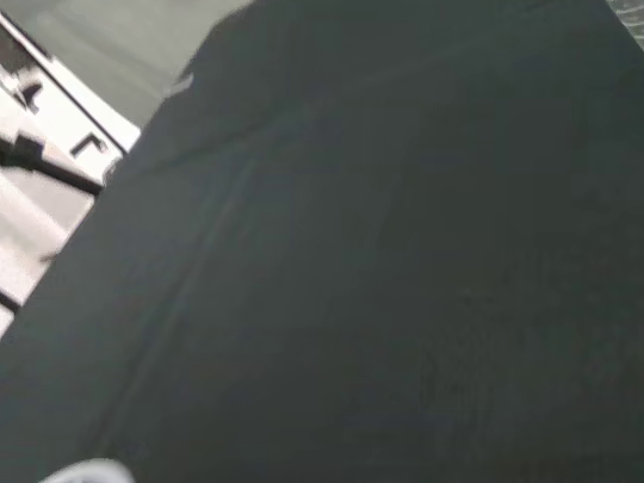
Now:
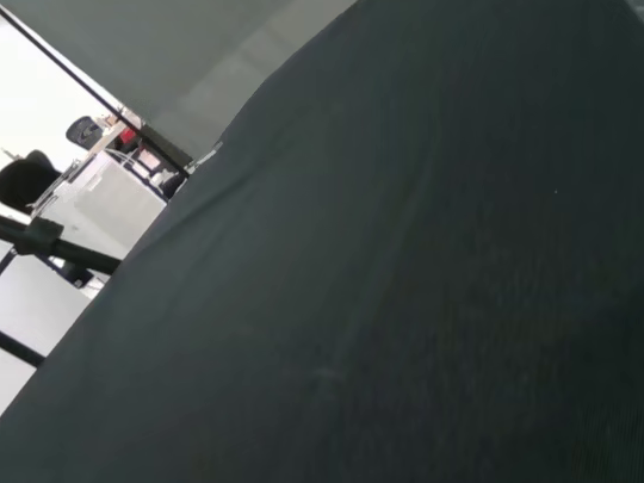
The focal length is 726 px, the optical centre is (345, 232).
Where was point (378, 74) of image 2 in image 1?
[400, 51]
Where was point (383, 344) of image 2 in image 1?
[510, 272]
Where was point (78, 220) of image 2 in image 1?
out of view
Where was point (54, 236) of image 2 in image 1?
[35, 153]
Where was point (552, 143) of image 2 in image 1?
[618, 149]
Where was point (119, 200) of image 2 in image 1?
out of view
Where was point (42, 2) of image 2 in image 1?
out of view
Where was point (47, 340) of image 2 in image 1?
out of view
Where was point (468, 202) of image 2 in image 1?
[553, 181]
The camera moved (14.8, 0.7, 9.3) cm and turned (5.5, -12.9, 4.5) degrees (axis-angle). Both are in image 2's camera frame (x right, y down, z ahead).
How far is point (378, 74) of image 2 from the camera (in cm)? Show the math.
In image 1: (400, 51)
Lens distortion: small
Corrected for the turn = (400, 51) rotated by (-5.5, 12.9, -4.5) degrees = (555, 108)
Shift in x = 555 - 378 = 177 px
Pixels from centre = 555 - 345 = 210 px
Depth = (focal length · move right - pixels from centre · move ahead) / shift = (726 · 14.8 - 210 · 9.3) / 177 = (10744.8 - 1953) / 177 = 8791.8 / 177 = 49.7 cm
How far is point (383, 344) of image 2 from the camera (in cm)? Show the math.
In image 1: (510, 272)
Lens distortion: small
Corrected for the turn = (510, 272) rotated by (-5.5, 12.9, -4.5) degrees = (703, 328)
Shift in x = 703 - 383 = 320 px
Pixels from centre = 703 - 345 = 358 px
Depth = (focal length · move right - pixels from centre · move ahead) / shift = (726 · 14.8 - 358 · 9.3) / 320 = (10744.8 - 3329.4) / 320 = 7415.4 / 320 = 23.2 cm
